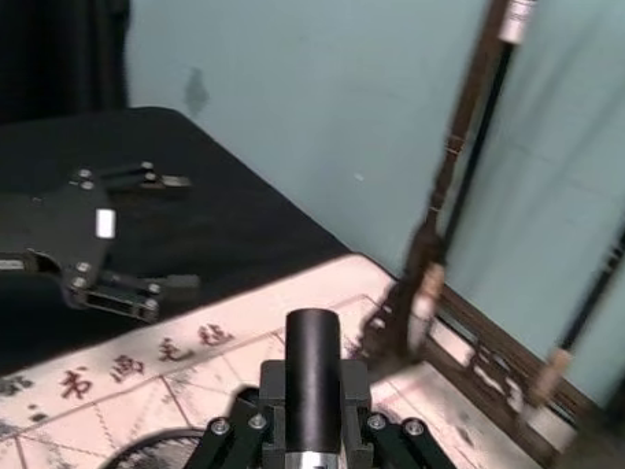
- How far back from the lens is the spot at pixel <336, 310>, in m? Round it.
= 0.48
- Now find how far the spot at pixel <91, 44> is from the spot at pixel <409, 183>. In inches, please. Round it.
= 24
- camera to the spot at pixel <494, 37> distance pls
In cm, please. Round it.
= 26
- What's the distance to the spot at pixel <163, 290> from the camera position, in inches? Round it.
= 12
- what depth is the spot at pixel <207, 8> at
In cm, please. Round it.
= 67
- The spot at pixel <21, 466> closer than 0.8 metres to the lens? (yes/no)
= Yes
